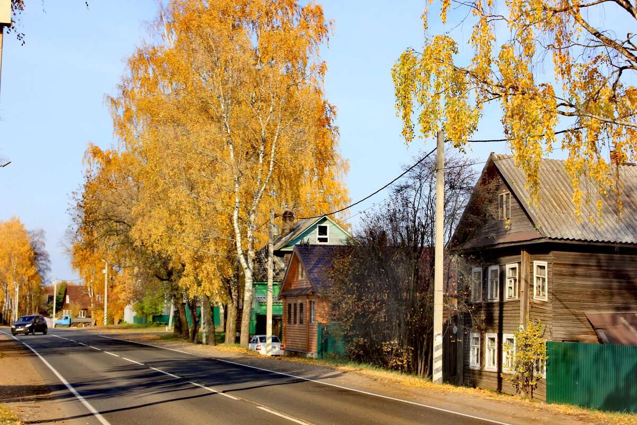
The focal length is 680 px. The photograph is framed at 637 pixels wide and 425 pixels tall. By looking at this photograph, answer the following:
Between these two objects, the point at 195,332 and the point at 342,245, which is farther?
the point at 195,332

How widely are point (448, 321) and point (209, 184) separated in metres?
13.2

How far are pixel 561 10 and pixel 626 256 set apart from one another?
17.5 m

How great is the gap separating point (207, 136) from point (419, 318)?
13.0 meters

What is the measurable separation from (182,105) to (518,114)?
79.0 feet

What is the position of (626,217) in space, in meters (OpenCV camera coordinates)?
(12.65, 0.19, 28.12)

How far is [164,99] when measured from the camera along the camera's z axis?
123 ft

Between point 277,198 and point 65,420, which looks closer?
point 65,420

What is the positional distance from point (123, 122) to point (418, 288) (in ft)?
80.8

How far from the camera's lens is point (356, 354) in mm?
31484

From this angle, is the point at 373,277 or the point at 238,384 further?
the point at 373,277

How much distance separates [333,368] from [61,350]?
649 inches

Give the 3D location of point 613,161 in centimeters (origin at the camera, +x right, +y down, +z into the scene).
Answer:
(618, -107, 1433)

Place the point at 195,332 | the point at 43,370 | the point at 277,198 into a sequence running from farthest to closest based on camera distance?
the point at 195,332
the point at 277,198
the point at 43,370

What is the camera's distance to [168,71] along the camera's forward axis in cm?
3988

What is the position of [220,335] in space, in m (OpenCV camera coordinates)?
(-8.31, 10.43, 58.03)

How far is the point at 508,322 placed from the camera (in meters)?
28.3

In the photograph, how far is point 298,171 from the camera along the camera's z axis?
33.7 meters

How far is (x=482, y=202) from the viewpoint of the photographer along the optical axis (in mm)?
29312

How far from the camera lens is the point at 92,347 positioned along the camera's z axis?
37094 millimetres

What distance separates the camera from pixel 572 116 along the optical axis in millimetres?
13742

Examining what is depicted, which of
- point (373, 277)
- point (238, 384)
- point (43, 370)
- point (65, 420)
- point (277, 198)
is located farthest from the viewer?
point (277, 198)

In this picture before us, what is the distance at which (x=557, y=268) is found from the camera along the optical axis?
27062 mm
